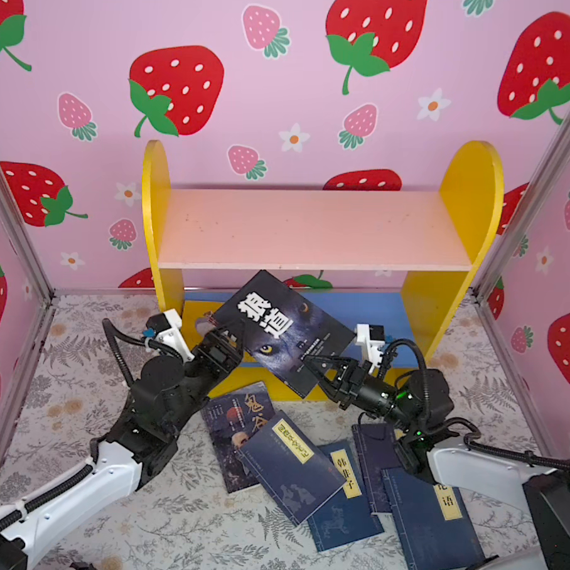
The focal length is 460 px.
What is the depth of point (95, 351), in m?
1.121
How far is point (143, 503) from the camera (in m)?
0.883
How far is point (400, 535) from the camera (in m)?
0.833
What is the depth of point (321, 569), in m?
0.806
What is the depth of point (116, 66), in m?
0.855
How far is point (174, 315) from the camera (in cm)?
72.1
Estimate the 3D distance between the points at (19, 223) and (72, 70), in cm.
38.9
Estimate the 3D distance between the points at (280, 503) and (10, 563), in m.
0.541
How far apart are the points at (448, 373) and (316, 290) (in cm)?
40.7
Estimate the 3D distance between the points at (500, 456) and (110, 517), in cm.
66.8
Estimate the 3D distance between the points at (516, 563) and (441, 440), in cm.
17.3
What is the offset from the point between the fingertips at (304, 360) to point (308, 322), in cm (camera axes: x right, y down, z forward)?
1.0, -6.5, 2.7
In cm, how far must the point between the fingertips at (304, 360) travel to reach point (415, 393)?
19.4
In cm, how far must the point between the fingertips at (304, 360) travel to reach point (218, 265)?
21.7
